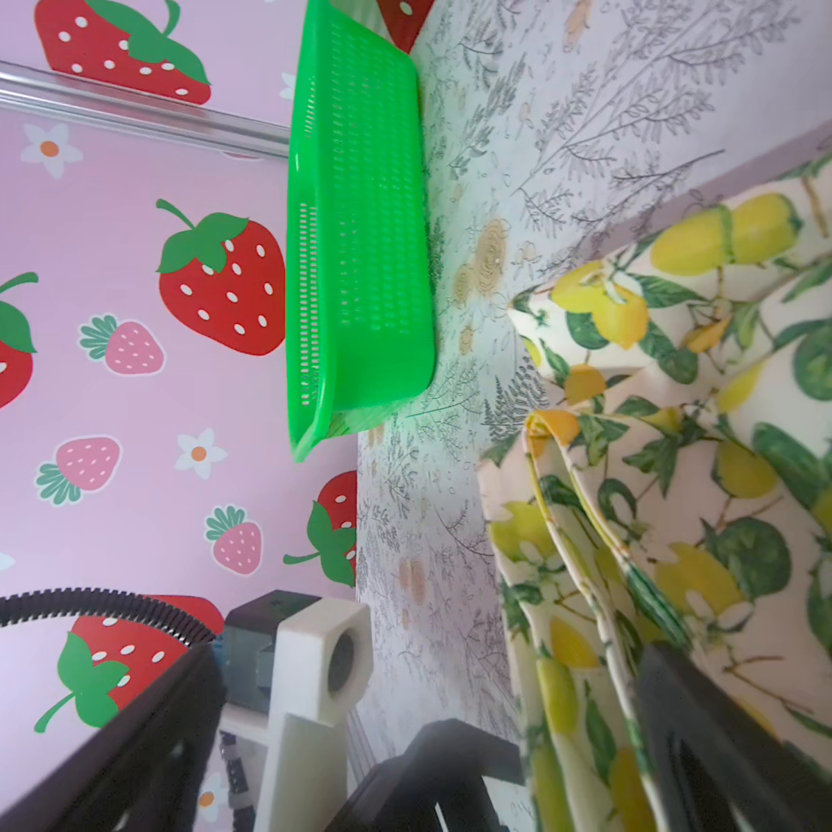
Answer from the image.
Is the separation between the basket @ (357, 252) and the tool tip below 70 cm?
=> Yes.
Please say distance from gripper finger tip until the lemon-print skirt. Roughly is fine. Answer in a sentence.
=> From the fingertips, the distance to the lemon-print skirt comes to 10 cm.
